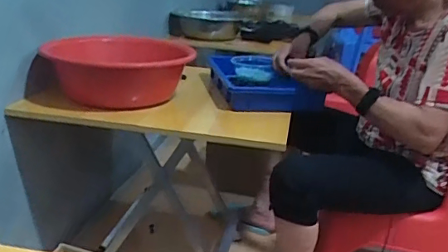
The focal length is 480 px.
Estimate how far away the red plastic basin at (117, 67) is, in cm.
106.6
